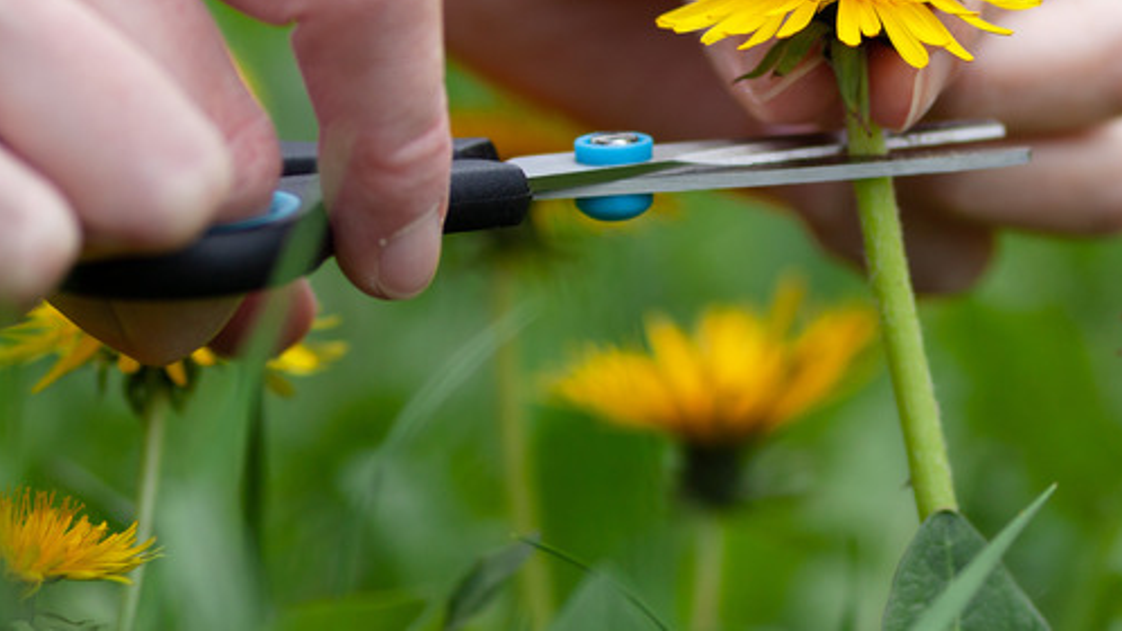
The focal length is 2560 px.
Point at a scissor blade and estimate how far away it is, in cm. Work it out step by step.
Pixel: (758, 158)
Edges: (528, 181), (1001, 136)
Span in the image = sqrt((1001 - 528)^2 + (181 - 136)^2) = 475 px
True span: about 5.9 cm
Depth = focal length * true span / span in the image = 2560 * 5.9 / 475 = 31.8 cm
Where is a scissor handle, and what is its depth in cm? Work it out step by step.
Pixel: (291, 233)
Edges: (66, 291), (521, 174)
Span in the image = sqrt((521 - 66)^2 + (291 - 174)^2) = 470 px
True span: about 5.0 cm
Depth = focal length * true span / span in the image = 2560 * 5.0 / 470 = 27.2 cm
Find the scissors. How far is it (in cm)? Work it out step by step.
Pixel: (514, 190)
Edges: (68, 278), (1001, 129)
Span in the image = sqrt((1001 - 68)^2 + (278 - 129)^2) = 945 px
True span: about 11.2 cm
Depth = focal length * true span / span in the image = 2560 * 11.2 / 945 = 30.3 cm
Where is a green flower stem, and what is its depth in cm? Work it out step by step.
Pixel: (895, 303)
Edges: (846, 46), (936, 510)
Span in the image = sqrt((936 - 846)^2 + (510 - 46)^2) = 473 px
True span: about 5.4 cm
Depth = focal length * true span / span in the image = 2560 * 5.4 / 473 = 29.2 cm
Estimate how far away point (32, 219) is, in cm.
24.3
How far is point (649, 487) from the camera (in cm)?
38.8
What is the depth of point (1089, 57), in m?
0.40
